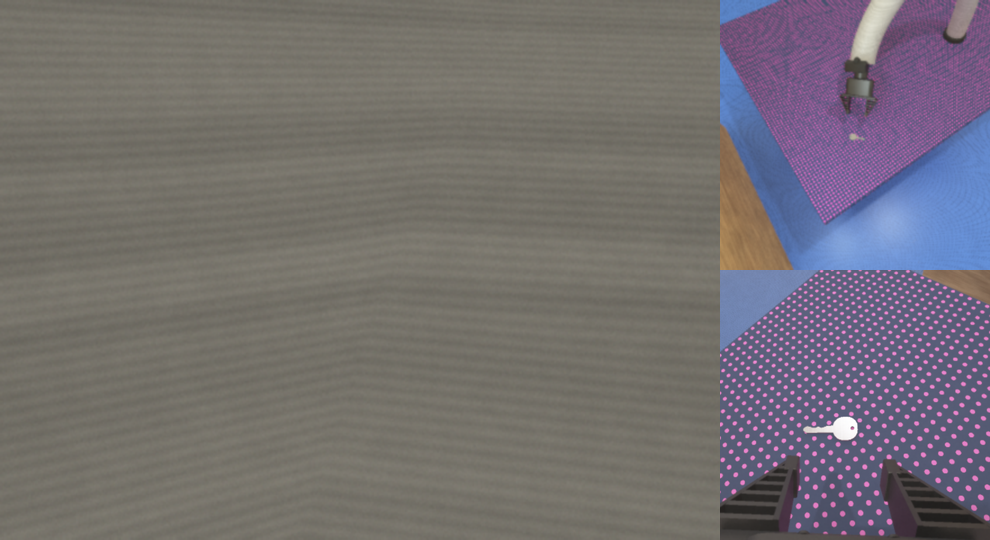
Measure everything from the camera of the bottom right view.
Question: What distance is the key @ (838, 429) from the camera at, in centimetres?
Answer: 22.9 centimetres

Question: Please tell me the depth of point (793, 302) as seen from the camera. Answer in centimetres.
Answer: 30.5 centimetres

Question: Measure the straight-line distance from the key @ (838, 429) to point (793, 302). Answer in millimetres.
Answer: 179 millimetres

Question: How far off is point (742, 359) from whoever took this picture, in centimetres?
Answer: 26.8 centimetres

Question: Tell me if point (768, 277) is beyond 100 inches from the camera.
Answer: no

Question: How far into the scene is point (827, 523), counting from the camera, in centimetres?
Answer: 19.8 centimetres

